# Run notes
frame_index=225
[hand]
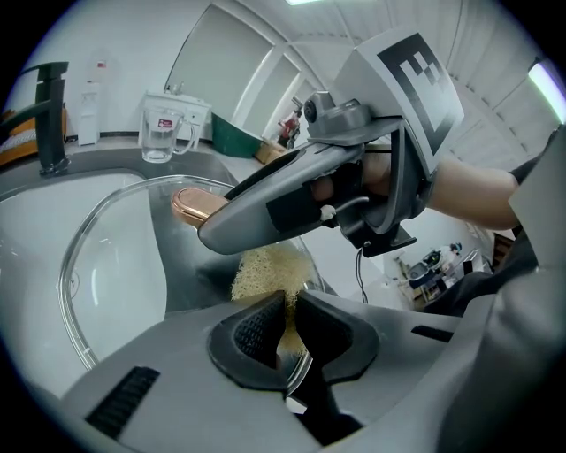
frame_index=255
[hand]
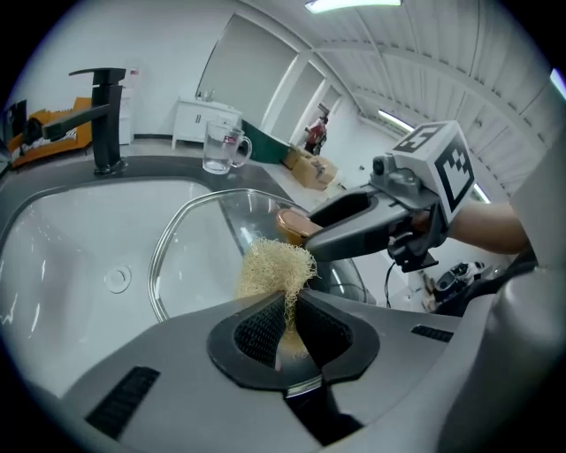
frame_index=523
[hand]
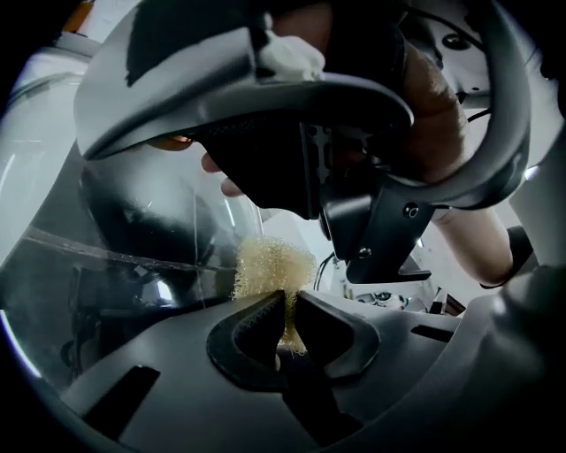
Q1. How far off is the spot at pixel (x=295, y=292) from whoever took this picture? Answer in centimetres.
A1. Estimated at 8.3 centimeters.

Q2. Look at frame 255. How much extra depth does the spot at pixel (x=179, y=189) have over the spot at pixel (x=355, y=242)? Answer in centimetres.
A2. It's 9.4 centimeters deeper.

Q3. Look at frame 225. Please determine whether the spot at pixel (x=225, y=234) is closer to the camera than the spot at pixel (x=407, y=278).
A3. Yes

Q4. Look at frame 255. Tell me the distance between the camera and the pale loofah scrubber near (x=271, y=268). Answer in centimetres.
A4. 11.2 centimeters, roughly.

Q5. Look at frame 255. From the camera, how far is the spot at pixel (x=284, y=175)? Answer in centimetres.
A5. The camera is 275.8 centimeters from the spot at pixel (x=284, y=175).

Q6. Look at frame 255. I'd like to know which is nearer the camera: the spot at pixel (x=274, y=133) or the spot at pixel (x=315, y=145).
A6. The spot at pixel (x=274, y=133), by the look of it.

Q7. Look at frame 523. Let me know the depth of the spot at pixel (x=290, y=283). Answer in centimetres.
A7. 8.8 centimeters, roughly.

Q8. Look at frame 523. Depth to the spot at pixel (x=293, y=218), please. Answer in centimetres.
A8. Roughly 107.6 centimeters from the viewpoint.

